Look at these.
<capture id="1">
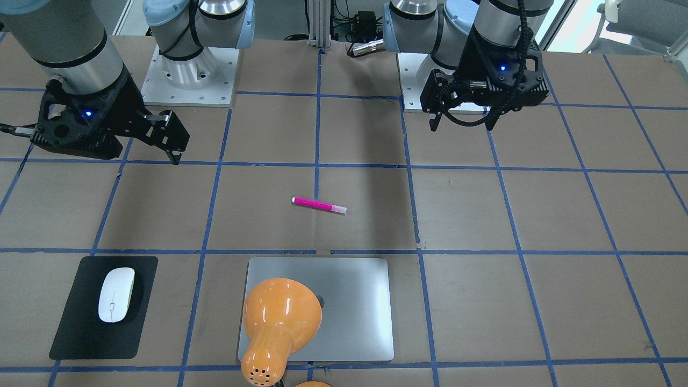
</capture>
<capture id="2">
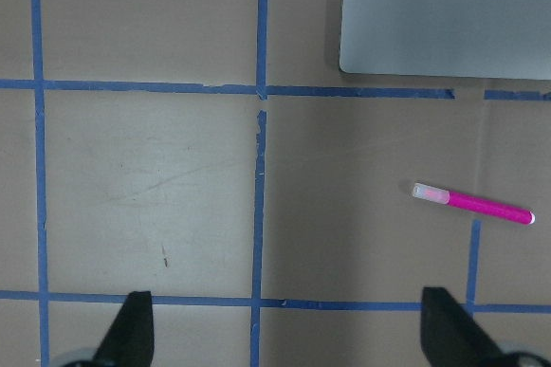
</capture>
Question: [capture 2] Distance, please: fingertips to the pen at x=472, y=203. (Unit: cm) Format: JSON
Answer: {"answer_cm": 38}

